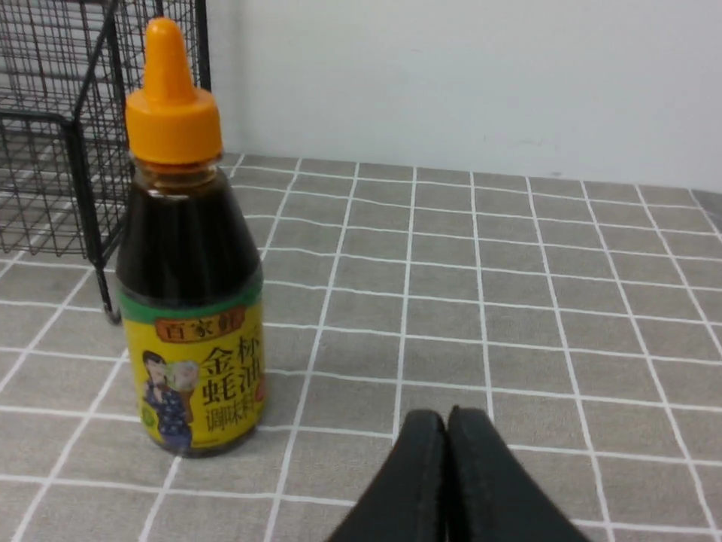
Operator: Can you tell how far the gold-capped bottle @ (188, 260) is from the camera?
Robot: Around 0.260 m.
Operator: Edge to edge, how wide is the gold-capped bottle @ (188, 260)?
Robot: Around 0.047 m.
